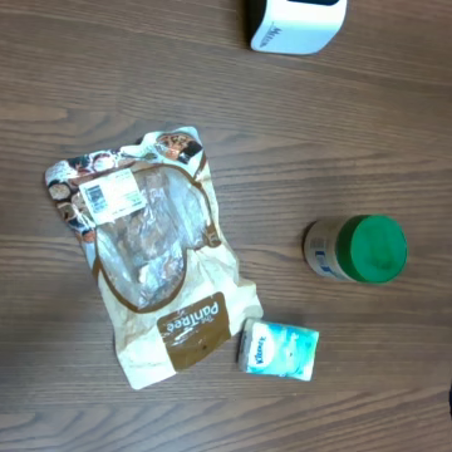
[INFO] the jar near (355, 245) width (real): 6.0 cm.
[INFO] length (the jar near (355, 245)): 10.0 cm.
